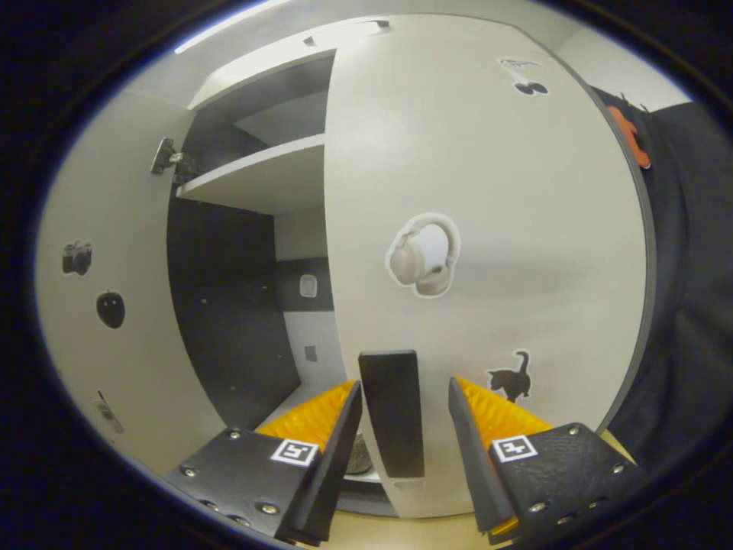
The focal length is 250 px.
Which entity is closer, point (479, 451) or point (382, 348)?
point (479, 451)

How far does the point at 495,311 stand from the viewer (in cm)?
14.0

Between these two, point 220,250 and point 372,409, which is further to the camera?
point 220,250

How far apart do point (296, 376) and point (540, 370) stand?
1.737 ft

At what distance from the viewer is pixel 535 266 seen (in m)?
0.13

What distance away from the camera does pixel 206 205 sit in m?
0.29

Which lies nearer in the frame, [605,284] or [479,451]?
[479,451]

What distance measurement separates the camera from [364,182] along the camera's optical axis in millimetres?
153

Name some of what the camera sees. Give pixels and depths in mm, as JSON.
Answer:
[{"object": "headphone sticker", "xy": [424, 256], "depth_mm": 148}, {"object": "cat sticker", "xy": [511, 375], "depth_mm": 141}]

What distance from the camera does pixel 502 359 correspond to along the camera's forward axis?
14.2cm

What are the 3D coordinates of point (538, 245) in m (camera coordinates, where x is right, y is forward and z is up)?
(0.111, 0.130, 0.023)

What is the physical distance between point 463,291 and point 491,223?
2.08 inches

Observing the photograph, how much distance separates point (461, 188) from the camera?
0.14 meters

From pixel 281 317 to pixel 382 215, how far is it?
432 millimetres

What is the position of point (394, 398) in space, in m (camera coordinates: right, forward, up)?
(0.014, 0.128, -0.083)

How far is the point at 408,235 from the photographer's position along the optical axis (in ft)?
0.49

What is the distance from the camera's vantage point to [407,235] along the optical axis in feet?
0.49

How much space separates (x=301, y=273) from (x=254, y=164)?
344mm
